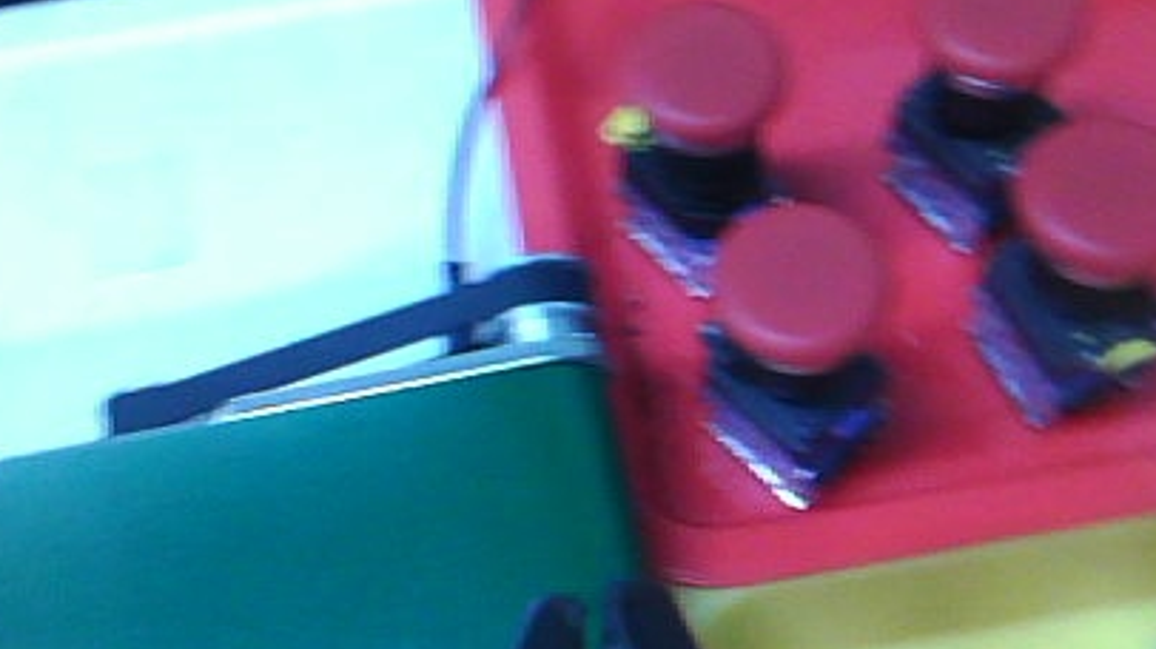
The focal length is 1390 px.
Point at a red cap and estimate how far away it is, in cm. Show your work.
Position in the image: (801, 280)
Endpoints: (715, 268), (881, 307)
Apparent size = √((881 - 715)² + (307 - 268)²) = 171 px
Real size ≈ 3.4 cm
Depth = focal length · real size / apparent size = 1390 · 3.4 / 171 = 27.6 cm
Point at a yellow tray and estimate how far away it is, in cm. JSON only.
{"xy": [1066, 616], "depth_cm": 31.9}
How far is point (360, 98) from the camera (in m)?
0.414
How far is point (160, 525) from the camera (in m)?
0.278
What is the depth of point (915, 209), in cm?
37.7
